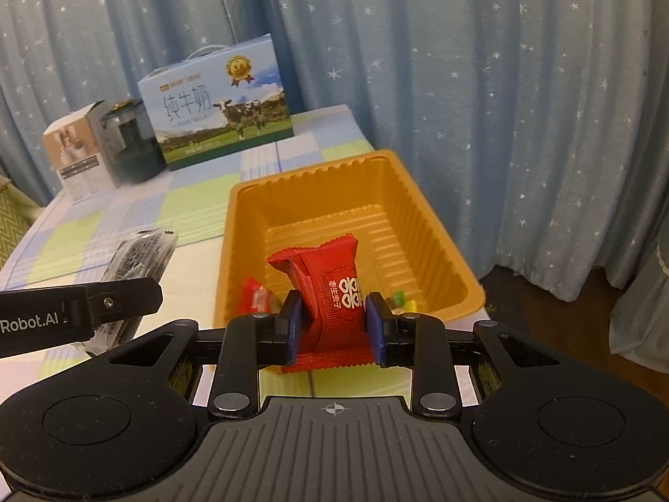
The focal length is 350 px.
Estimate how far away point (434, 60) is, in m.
0.74
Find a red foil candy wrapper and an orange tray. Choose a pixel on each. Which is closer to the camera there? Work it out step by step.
Red foil candy wrapper: at (323, 273), depth ≈ 13.8 cm
Orange tray: at (367, 197), depth ≈ 46.2 cm
Compare the depths: 13.8 < 46.2
Closer to the camera: red foil candy wrapper
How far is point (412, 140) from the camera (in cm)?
89.8
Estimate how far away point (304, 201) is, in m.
0.45
